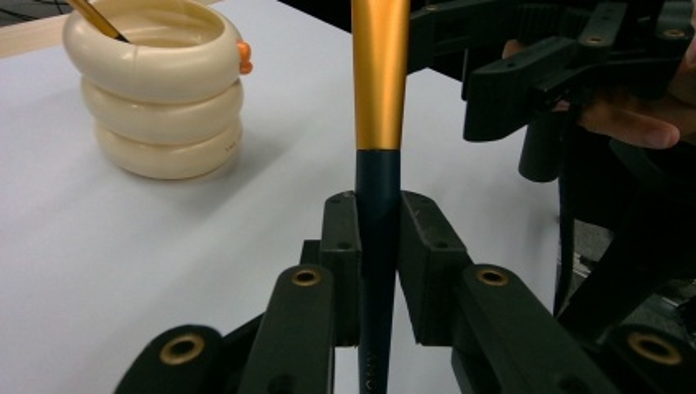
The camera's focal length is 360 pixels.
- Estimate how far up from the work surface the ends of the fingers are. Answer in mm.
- 127 mm.
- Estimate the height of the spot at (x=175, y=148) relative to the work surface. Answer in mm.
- 34 mm.
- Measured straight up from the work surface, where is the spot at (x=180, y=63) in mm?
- 95 mm.
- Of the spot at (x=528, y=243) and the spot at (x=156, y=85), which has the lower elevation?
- The spot at (x=528, y=243).
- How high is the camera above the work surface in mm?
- 210 mm.
